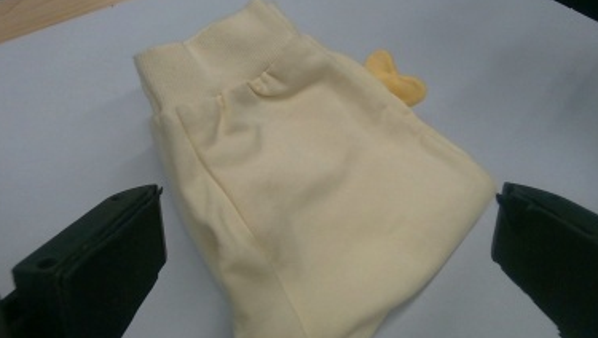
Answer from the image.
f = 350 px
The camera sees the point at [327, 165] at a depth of 19.5 centimetres.
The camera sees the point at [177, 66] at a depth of 18.0 centimetres.
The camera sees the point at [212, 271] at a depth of 18.0 centimetres.
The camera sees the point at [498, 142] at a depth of 26.8 centimetres.
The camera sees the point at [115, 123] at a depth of 23.3 centimetres.
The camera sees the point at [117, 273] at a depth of 6.9 centimetres.
